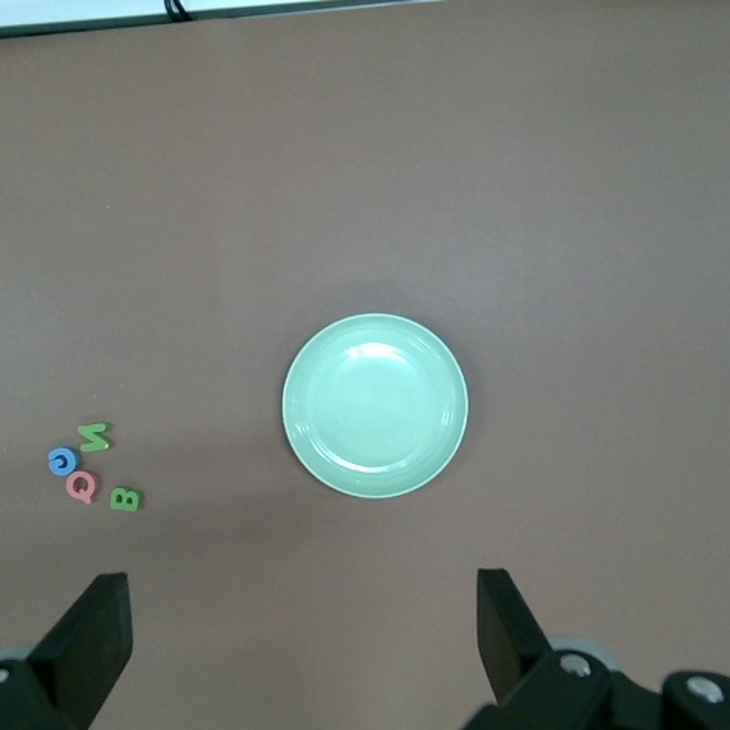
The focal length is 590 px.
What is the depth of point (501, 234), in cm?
64.1
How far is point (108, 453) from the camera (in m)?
0.658
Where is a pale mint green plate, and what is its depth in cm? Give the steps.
Location: (374, 399)
Edge pixels: (283, 406), (467, 406)
Apparent size = 467 - 283 = 184 px
Physical size ~ 19.7 cm
Distance from the camera = focal length * physical size / apparent size = 590 * 19.7 / 184 = 63.2 cm
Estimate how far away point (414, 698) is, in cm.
66.2
